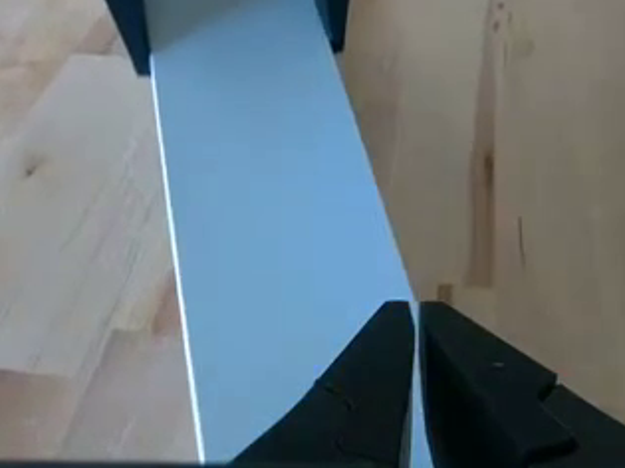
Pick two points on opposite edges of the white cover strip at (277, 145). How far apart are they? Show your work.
Real size ≈ 4.8 cm
Endpoints: (162, 160), (357, 136)
Size in pixels = √((357 − 162)² + (160 − 136)²) = 196 px
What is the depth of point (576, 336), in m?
0.217
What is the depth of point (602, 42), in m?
0.335
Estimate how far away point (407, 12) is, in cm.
35.8
